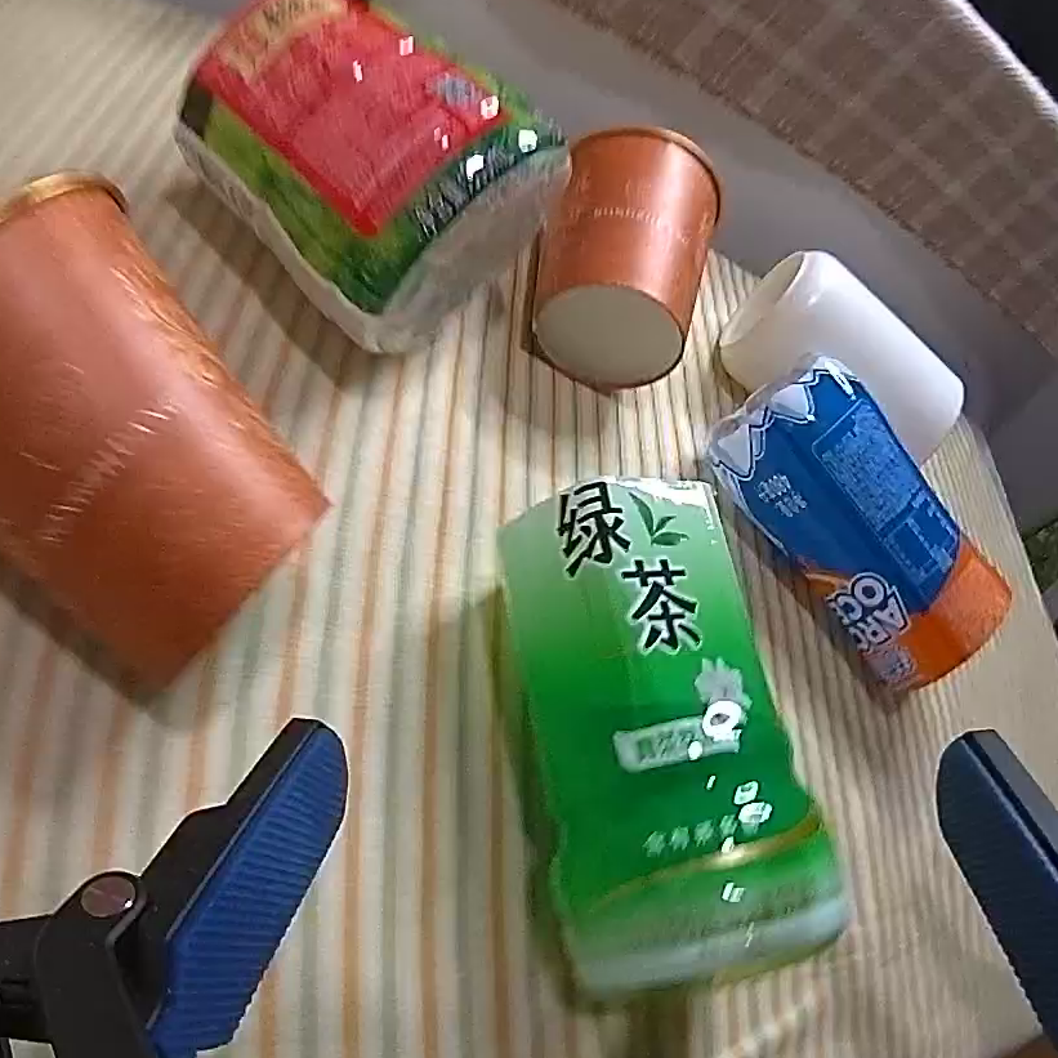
Would moving the brown cup seen at (47, 374) rightward in the camera view bring it horizontally closer to the white cup seen at (806, 309)?
yes
To put the brown cup seen at (47, 374) dead centre, is aiming the camera a bit more to the right the correct fix?
no
In a coordinate system for this image where y increases upward, would the white cup seen at (806, 309) get a higher y value than the green bottle seen at (691, 862)?
yes
